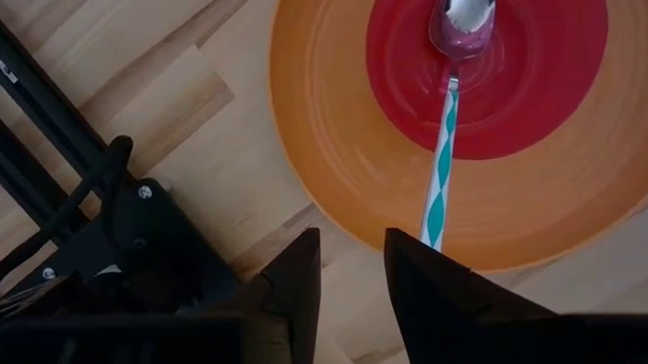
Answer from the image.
distance from camera to the spoon at (446, 132) = 7.5 in
pixel (521, 280) range from camera = 10.3 in
further back: pixel (85, 276) or pixel (88, 286) = Pixel (85, 276)
pixel (404, 193) depth (from camera) = 9.6 in
pixel (358, 172) depth = 9.6 in
